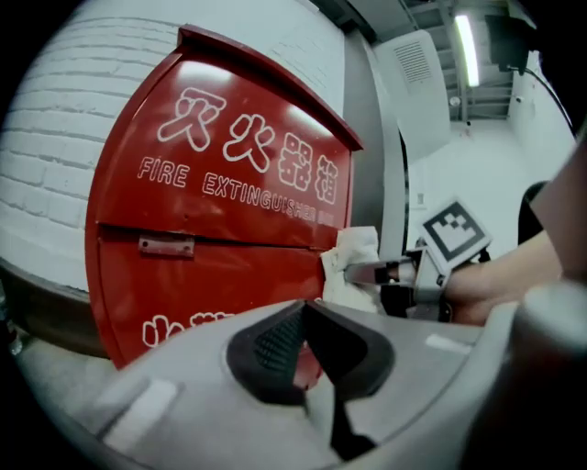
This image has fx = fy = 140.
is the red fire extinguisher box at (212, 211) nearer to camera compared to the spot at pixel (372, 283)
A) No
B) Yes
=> B
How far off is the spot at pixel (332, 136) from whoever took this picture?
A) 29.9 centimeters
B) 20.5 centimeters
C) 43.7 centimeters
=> B
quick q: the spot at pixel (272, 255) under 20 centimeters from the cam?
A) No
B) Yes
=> B
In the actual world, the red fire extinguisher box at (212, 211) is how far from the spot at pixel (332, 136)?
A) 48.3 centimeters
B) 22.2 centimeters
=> B
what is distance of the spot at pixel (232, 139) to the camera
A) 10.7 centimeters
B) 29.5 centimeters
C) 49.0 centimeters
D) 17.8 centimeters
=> A
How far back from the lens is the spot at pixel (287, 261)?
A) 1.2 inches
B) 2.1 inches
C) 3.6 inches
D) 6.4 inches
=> D
